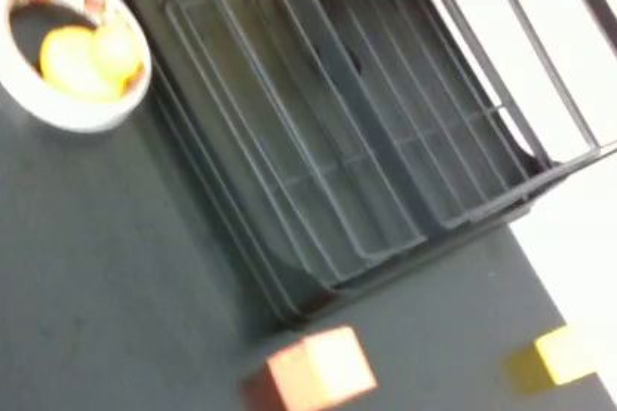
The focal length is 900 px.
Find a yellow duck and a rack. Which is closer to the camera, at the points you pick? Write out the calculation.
Yellow duck: at (86, 63), depth ≈ 49.4 cm
Rack: at (353, 149), depth ≈ 61.7 cm
Comparison: 49.4 < 61.7
Closer to the camera: yellow duck
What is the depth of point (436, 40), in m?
0.718
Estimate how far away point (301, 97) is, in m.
0.605
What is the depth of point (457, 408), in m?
0.600
